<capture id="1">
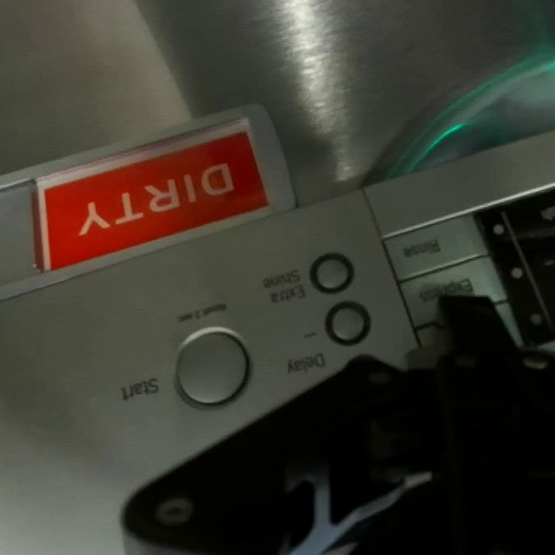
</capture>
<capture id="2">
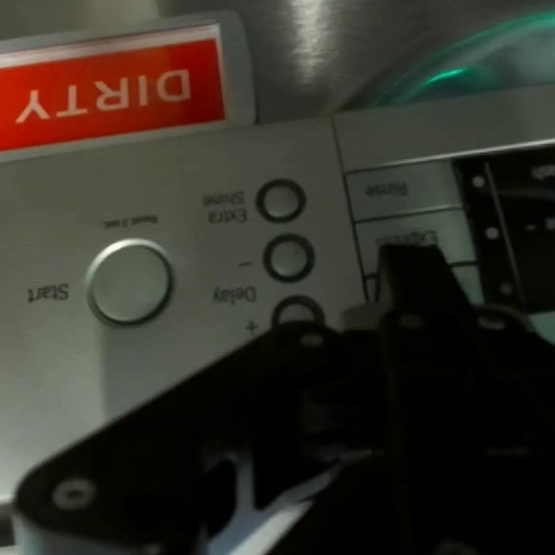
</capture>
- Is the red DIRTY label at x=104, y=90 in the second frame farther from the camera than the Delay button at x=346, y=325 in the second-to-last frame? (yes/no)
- yes
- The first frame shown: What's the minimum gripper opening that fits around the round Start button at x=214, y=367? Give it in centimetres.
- 2.2 cm
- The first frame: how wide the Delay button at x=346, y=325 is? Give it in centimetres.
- 1.3 cm
